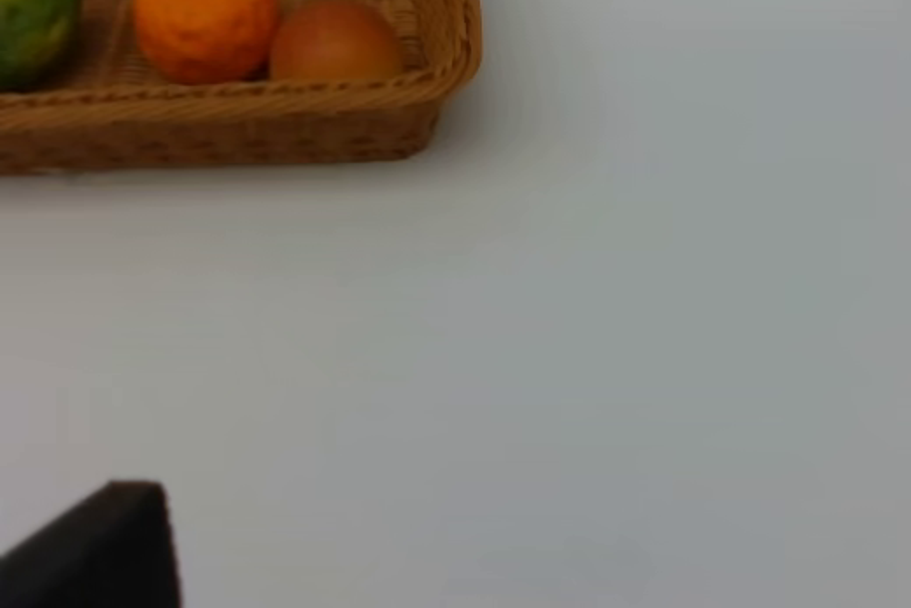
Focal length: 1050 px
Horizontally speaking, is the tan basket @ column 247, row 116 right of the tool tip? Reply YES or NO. NO
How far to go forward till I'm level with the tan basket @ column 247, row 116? 0.361 metres
